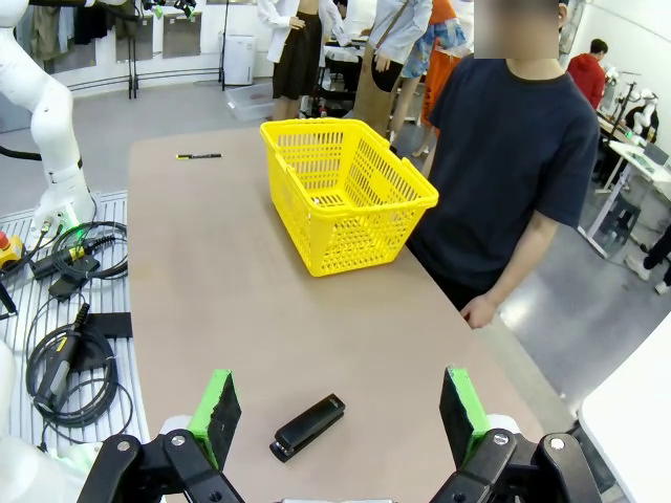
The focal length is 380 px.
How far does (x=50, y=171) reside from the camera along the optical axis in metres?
0.772

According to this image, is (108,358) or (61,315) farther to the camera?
(61,315)

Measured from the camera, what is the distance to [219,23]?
3381 mm

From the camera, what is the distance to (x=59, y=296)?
73.5 cm

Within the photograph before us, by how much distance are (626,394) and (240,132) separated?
130.6 centimetres

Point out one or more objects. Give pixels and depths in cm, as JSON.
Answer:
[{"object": "stapler", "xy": [307, 427], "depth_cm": 48.0}]

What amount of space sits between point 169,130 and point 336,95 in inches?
56.65

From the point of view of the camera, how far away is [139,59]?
3.267m

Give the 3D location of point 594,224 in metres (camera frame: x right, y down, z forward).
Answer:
(2.261, -0.317, 2.782)

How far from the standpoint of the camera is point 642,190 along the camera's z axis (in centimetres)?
263.9

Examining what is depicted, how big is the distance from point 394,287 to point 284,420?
0.352 meters

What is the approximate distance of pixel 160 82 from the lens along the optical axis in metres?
3.567

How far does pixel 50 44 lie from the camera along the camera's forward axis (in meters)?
2.344

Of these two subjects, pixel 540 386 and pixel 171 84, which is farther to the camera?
pixel 171 84

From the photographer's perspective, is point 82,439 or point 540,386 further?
point 540,386

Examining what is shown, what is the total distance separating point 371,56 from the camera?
2.000 metres

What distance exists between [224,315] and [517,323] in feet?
6.227

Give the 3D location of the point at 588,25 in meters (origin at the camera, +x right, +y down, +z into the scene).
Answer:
(3.437, -3.197, 3.624)
